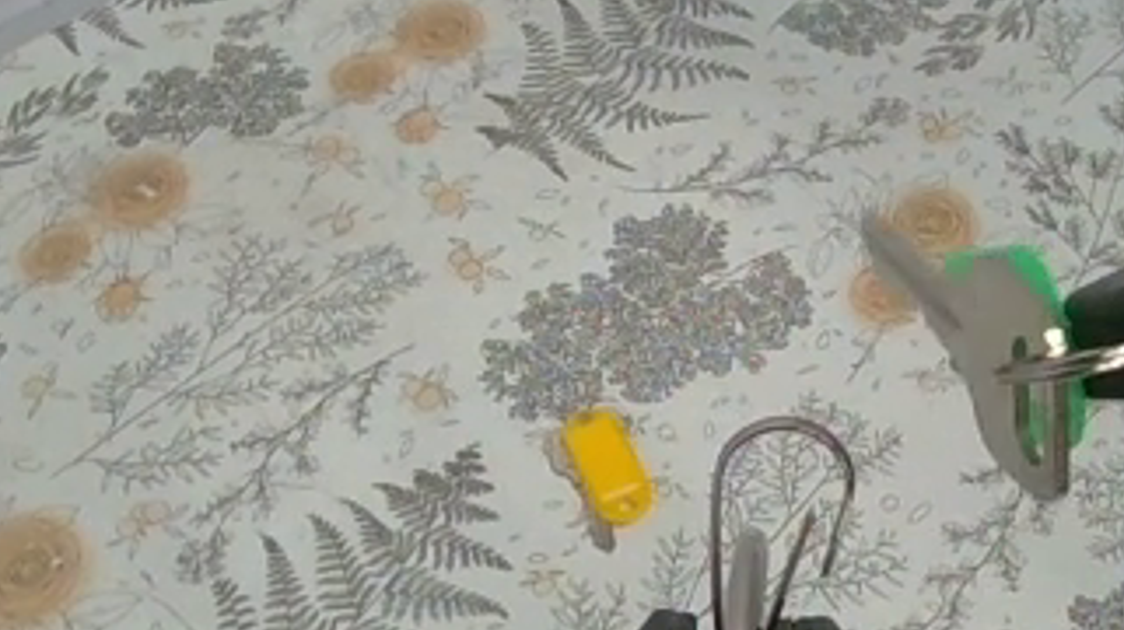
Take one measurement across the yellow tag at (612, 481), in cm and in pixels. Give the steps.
Actual span ≈ 4.7 cm
Edge pixels: (581, 410), (631, 522)
Apparent span = √((631 − 581)² + (522 − 410)²) = 123 px
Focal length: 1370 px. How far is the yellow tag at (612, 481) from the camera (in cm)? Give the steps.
Depth = focal length × actual span / apparent span = 1370 × 4.7 / 123 = 52.3 cm
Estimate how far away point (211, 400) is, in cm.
51.0
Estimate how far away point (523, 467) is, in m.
0.500
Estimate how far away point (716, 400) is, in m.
0.516
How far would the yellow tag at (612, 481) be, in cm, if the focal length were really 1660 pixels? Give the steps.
Depth = focal length × actual span / apparent span = 1660 × 4.7 / 123 = 63.4 cm
